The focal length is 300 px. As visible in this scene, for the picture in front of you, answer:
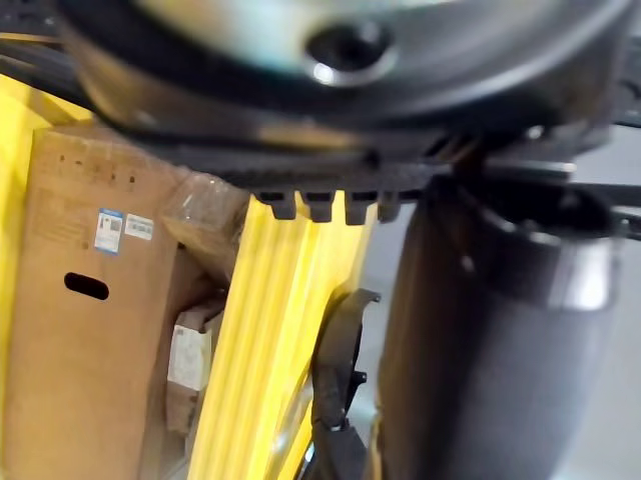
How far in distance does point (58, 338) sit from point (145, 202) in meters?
0.28

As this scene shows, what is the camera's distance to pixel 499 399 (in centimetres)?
5.1

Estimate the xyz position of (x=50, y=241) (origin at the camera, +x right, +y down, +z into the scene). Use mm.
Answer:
(-446, -23, 472)

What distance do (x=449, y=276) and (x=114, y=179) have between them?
514 millimetres

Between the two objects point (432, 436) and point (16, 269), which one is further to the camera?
point (16, 269)

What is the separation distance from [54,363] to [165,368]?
0.699 ft

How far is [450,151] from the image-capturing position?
0.05 meters

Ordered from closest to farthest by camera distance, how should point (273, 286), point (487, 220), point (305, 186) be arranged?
point (487, 220), point (305, 186), point (273, 286)

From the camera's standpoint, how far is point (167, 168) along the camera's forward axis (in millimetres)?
401

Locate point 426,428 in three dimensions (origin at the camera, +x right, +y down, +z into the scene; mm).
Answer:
(18, 34, 59)

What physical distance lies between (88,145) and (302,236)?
1.475ft

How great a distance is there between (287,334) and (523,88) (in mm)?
180

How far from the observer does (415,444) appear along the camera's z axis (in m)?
0.06

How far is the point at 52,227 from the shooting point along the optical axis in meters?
0.47

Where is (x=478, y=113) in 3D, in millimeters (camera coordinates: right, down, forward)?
(22, -22, 46)

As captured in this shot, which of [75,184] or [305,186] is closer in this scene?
[305,186]

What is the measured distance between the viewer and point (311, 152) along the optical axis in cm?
5.5

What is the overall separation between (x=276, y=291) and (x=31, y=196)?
0.55m

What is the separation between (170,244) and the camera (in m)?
0.41

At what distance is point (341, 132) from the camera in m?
0.05

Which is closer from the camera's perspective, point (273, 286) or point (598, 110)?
point (598, 110)

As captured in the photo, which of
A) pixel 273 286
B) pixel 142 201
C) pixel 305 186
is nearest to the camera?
pixel 305 186

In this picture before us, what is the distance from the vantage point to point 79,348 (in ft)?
1.53
